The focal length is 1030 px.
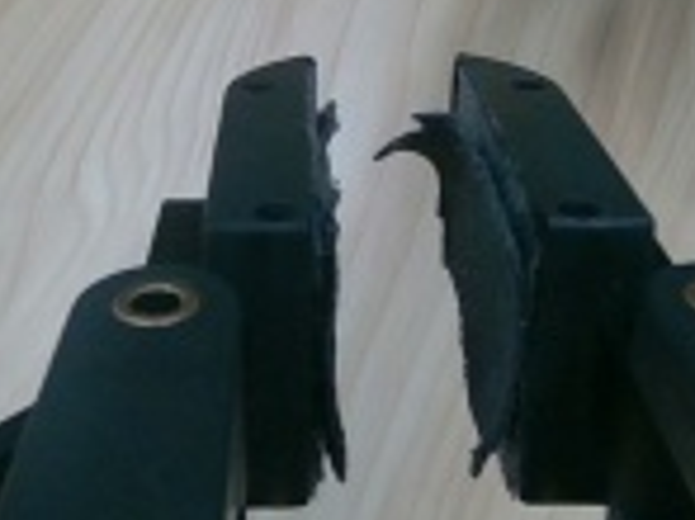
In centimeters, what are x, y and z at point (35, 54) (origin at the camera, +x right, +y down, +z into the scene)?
(-7.8, -5.1, 24.9)

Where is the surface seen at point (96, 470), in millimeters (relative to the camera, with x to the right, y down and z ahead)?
(-15, 12, 61)

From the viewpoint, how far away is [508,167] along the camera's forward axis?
91 mm

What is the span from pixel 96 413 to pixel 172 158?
0.168 meters

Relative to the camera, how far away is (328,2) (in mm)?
248

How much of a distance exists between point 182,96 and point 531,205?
16.6 centimetres

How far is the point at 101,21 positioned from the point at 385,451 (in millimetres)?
132

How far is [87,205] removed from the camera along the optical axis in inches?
8.85

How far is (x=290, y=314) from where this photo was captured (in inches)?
3.32

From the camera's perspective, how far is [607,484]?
89 millimetres

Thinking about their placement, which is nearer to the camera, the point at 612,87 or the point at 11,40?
the point at 612,87

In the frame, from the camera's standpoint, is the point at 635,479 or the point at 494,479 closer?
the point at 635,479

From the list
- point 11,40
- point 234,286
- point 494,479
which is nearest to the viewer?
point 234,286

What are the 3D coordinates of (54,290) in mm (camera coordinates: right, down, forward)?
(-62, 6, 215)

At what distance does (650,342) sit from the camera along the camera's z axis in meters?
0.077

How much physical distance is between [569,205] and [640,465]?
0.069 ft

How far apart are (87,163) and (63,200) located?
0.011 meters

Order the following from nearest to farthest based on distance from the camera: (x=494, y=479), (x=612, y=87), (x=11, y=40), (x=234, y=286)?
(x=234, y=286)
(x=494, y=479)
(x=612, y=87)
(x=11, y=40)

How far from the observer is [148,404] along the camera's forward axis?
0.067m

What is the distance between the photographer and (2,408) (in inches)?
7.97

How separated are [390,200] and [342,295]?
0.95 inches

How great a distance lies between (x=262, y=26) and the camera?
24.6 cm

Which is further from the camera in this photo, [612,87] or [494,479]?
[612,87]
